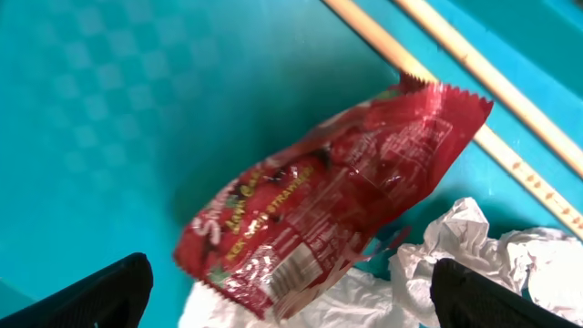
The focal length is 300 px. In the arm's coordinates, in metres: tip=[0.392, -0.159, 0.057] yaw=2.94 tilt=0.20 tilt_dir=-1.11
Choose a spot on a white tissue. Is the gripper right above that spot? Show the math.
White tissue: at (537, 251)
Where the gripper would land: (295, 243)
Offset right in the image ≈ 0.098 m
Offset up in the image ≈ -0.008 m
Image right, in the arm's axes = (cos(yaw), sin(yaw)) = (cos(2.94), sin(2.94)) = (-0.980, 0.200)
Image up, in the arm's axes = (-sin(yaw), cos(yaw)) = (-0.200, -0.980)
Move = offset right × image right + offset up × image up = 0.098 × (-0.980, 0.200) + (-0.008) × (-0.200, -0.980) = (-0.094, 0.027) m
Target = tip + move = (0.392, -0.159) + (-0.094, 0.027) = (0.298, -0.132) m
Length of the move = √((-0.094)² + 0.027²) = 0.098 m
Lined up (within 0.02 m)? 0.098 ≥ 0.02, so no
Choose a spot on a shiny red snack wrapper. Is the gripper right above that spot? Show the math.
Shiny red snack wrapper: at (278, 236)
Where the gripper would land: (295, 243)
Offset right in the image ≈ -0.006 m
Offset up in the image ≈ 0.002 m
Image right, in the arm's axes = (cos(yaw), sin(yaw)) = (cos(2.94), sin(2.94)) = (-0.980, 0.200)
Image up, in the arm's axes = (-sin(yaw), cos(yaw)) = (-0.200, -0.980)
Move = offset right × image right + offset up × image up = -0.006 × (-0.980, 0.200) + 0.002 × (-0.200, -0.980) = (0.005, -0.003) m
Target = tip + move = (0.392, -0.159) + (0.005, -0.003) = (0.397, -0.162) m
Length of the move = √(0.005² + (-0.003)²) = 0.006 m
Lined up (within 0.02 m)? 0.006 < 0.02, so yes
